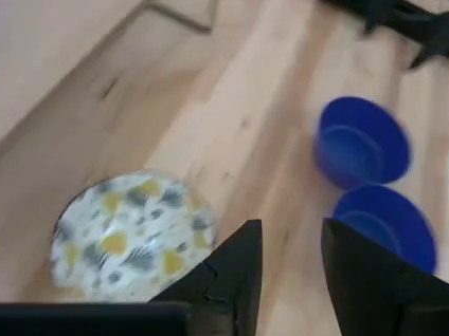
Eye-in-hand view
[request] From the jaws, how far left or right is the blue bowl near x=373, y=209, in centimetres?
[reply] Right by 11.4 cm.
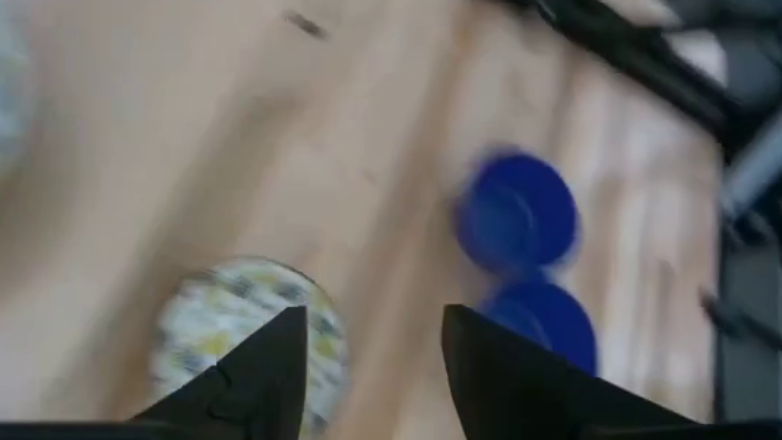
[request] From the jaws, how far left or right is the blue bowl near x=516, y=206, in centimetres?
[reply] Right by 16.9 cm.
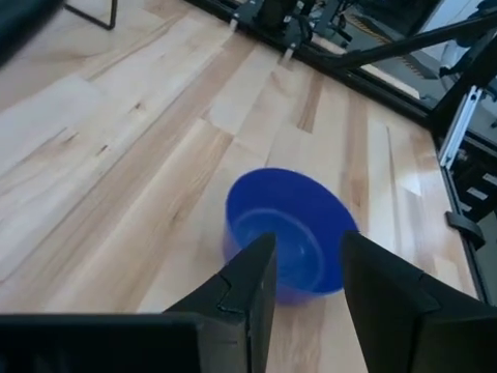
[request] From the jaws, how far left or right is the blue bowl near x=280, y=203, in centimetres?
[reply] Left by 1.2 cm.
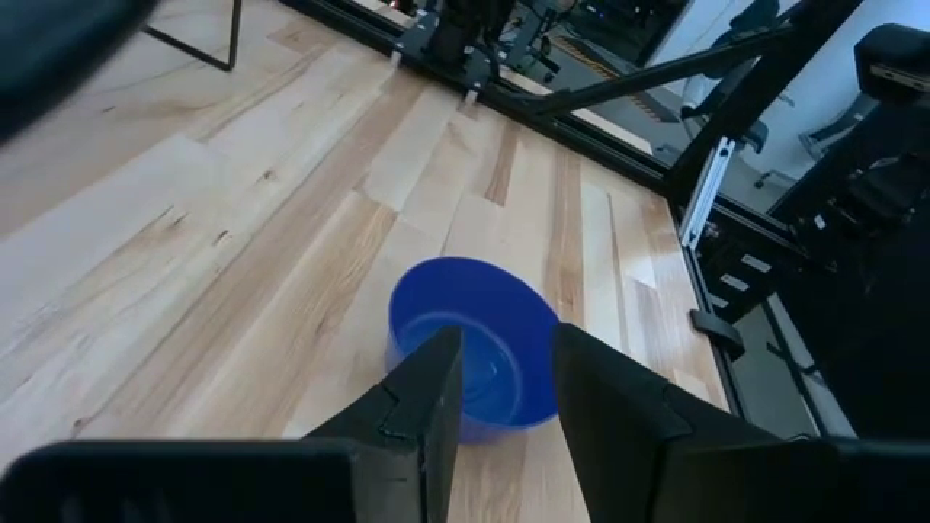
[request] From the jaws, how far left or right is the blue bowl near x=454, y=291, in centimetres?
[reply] Left by 2.1 cm.
